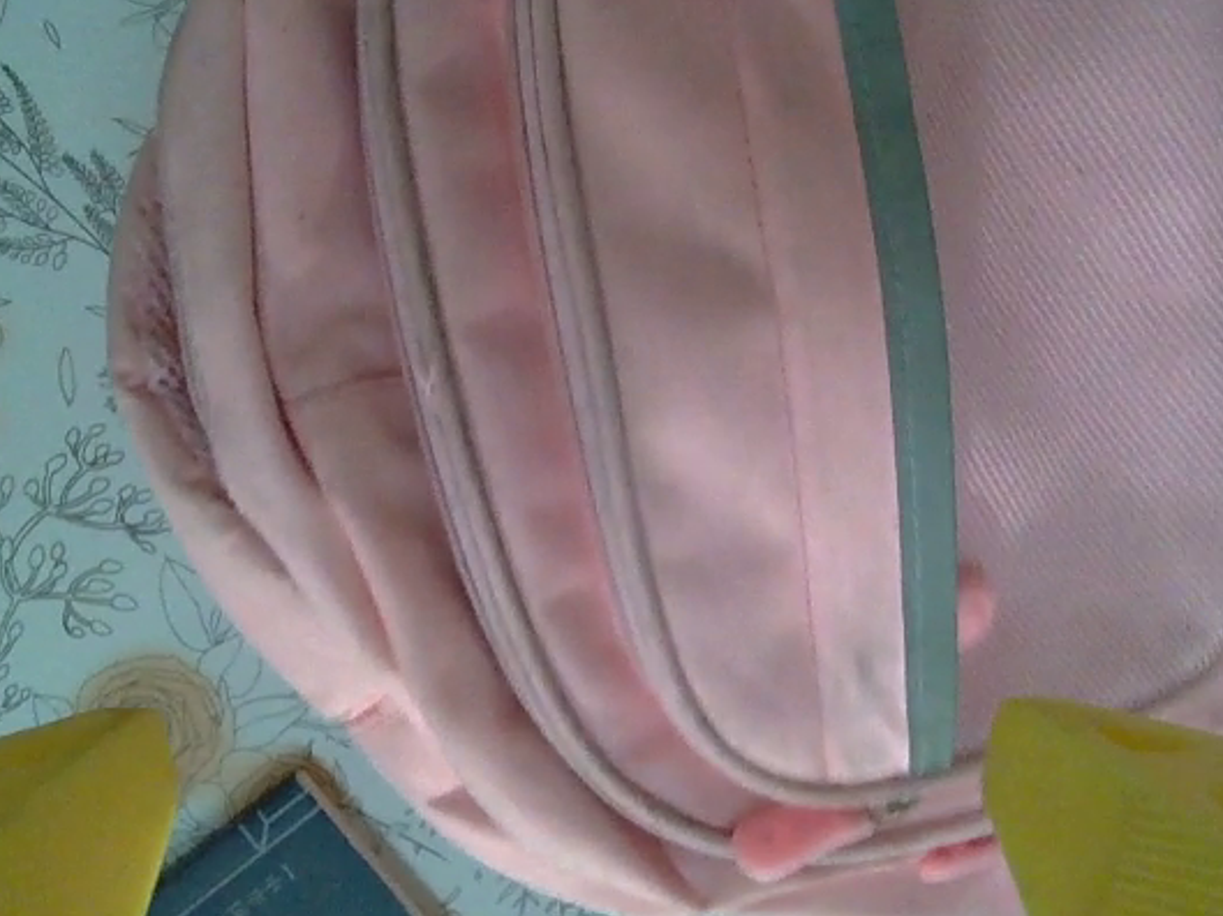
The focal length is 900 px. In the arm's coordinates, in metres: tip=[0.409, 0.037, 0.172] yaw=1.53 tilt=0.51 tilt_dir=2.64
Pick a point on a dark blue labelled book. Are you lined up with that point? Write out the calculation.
Dark blue labelled book: pixel (269, 900)
Where the gripper would land: (472, 590)
Gap right in the picture ≈ -0.045 m
Gap up in the picture ≈ -0.090 m
Picture right, in the arm's axes = (cos(yaw), sin(yaw)) = (cos(1.53), sin(1.53)) = (0.041, 0.999)
Picture up, in the arm's axes = (-sin(yaw), cos(yaw)) = (-0.999, 0.041)
Move = gap right × picture right + gap up × picture up = -0.045 × (0.041, 0.999) + (-0.090) × (-0.999, 0.041) = (0.088, -0.049) m
New position = tip + move = (0.409, 0.037) + (0.088, -0.049) = (0.497, -0.012) m
Distance to move = √(0.088² + (-0.049)²) = 0.101 m
Lined up (within 0.02 m)? 0.101 ≥ 0.02, so no
